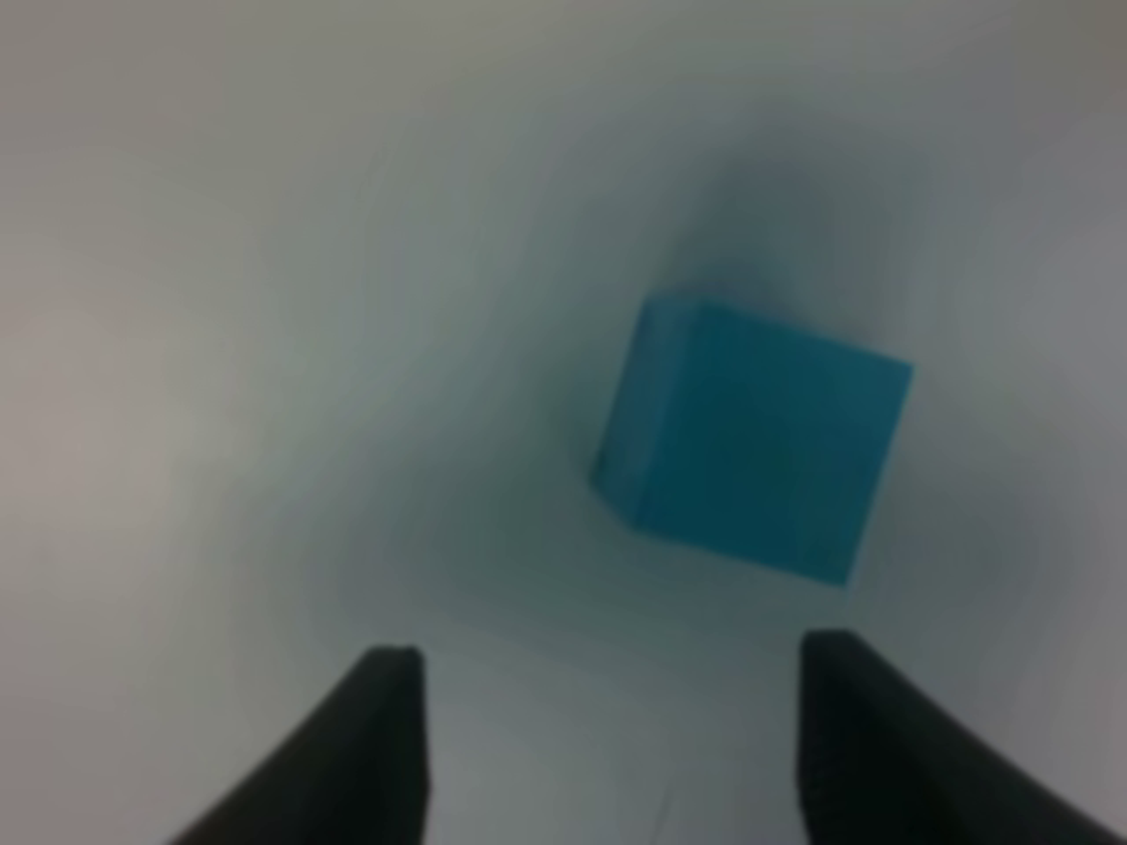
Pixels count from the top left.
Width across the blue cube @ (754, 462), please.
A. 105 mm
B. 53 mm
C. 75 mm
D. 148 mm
B
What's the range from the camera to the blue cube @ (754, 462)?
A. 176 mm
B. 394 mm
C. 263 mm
A
